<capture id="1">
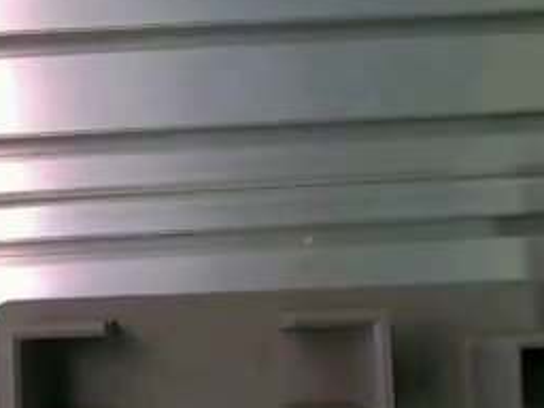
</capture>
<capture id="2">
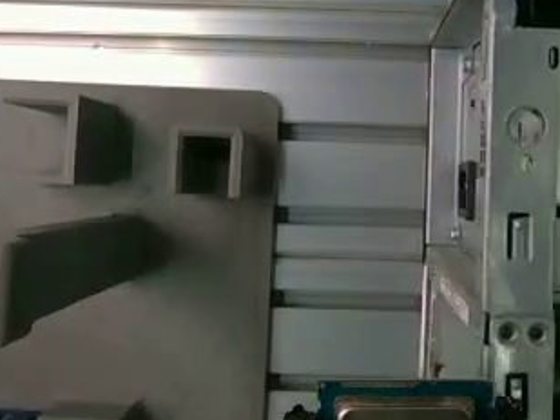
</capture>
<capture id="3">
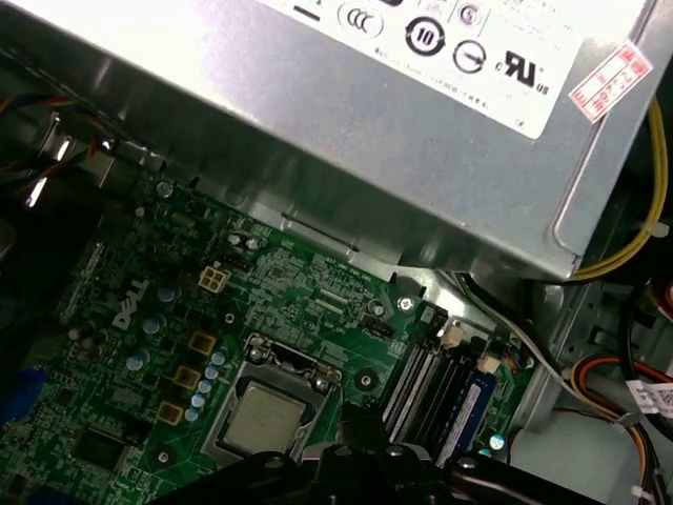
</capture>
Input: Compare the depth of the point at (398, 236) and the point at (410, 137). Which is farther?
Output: the point at (398, 236)
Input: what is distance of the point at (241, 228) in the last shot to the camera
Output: 21 centimeters
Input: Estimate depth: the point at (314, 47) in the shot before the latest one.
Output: 34 centimeters
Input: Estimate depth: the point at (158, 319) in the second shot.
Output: 35 centimeters
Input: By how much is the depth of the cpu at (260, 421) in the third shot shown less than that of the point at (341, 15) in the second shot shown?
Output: 14 centimeters
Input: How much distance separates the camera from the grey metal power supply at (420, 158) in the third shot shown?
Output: 7 centimeters
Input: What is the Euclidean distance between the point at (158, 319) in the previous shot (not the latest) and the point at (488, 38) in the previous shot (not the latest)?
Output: 23 centimeters
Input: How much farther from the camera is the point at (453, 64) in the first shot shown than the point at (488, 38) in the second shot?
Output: 17 centimeters
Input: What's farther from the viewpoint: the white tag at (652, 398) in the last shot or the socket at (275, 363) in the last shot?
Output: the socket
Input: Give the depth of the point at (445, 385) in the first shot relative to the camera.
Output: 32 centimeters
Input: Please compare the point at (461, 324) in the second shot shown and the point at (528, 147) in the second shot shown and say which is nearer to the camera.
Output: the point at (528, 147) in the second shot shown
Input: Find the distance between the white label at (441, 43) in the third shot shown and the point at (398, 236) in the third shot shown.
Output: 5 centimeters
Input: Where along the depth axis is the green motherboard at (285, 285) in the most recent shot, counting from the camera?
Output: 21 centimeters
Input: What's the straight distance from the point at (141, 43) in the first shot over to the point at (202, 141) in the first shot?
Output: 5 centimeters
